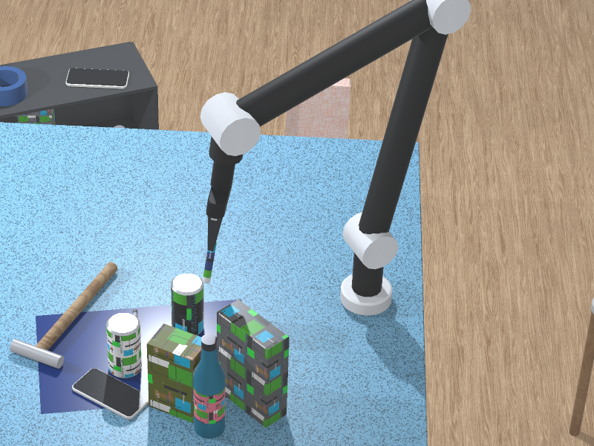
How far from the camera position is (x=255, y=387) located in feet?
10.64

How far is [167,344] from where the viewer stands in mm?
3211

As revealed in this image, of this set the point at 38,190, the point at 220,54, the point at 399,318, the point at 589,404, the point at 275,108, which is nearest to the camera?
the point at 275,108

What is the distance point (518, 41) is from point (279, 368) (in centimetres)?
298.2

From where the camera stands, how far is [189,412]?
128.70 inches

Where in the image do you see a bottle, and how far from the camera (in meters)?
[209,391], 3.175 meters

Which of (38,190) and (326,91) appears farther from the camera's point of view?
(326,91)

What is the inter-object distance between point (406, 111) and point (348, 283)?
459mm

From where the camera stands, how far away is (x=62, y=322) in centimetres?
346.0

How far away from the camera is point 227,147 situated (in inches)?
121.74

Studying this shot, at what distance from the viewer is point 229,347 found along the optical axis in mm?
3252

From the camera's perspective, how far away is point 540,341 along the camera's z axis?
473.3cm

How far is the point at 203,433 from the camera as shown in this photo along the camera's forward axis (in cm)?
324.9

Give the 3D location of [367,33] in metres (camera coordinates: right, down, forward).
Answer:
(0.130, -0.349, 3.135)

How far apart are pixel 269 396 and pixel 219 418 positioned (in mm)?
103

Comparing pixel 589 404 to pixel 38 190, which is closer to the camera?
pixel 38 190

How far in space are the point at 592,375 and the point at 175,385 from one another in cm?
174.1

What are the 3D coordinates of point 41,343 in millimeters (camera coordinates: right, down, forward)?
(-513, 242, 3408)
